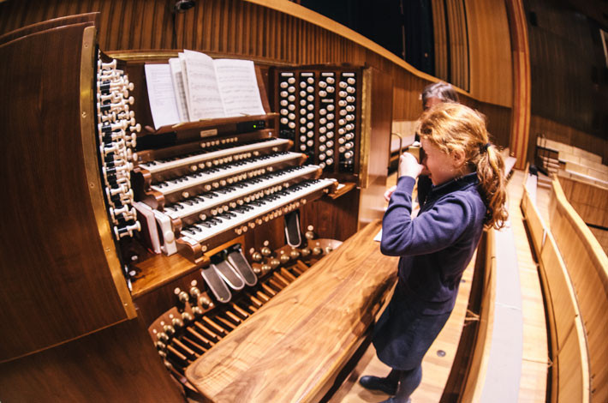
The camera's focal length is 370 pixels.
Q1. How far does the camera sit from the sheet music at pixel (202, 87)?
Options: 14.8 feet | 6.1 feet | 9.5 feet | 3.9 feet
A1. 6.1 feet

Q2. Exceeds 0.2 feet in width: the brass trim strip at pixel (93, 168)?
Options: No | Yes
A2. No

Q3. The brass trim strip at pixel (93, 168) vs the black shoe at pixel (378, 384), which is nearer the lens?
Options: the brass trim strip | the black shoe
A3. the brass trim strip

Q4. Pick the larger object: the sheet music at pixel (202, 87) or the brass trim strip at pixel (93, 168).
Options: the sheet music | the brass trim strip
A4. the brass trim strip

